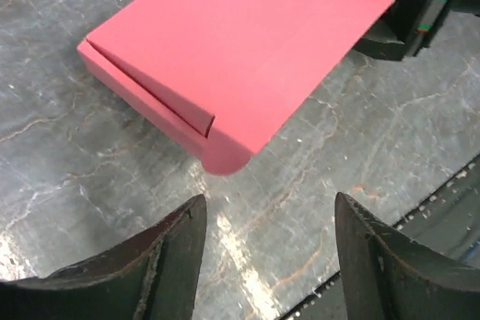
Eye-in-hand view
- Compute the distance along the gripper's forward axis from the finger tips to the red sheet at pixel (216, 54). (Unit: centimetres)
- 5.9 cm in the pointing direction.
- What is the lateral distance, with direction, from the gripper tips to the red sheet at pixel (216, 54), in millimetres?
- It's 23 mm left.
